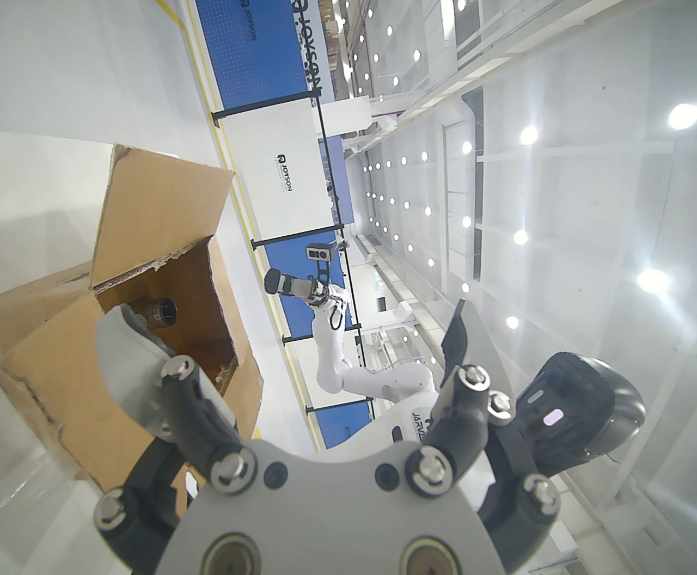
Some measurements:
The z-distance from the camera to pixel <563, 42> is 342 centimeters.
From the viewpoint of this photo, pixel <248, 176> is 288 centimeters away.
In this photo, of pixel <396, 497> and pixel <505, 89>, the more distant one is pixel <505, 89>.
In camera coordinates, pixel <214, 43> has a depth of 239 centimeters.
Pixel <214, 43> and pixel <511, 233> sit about 572 centimeters from each other.
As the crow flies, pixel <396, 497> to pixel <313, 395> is 433 centimeters.
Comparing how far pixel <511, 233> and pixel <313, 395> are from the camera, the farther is pixel <511, 233>.
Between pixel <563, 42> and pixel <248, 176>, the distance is 508 centimeters.
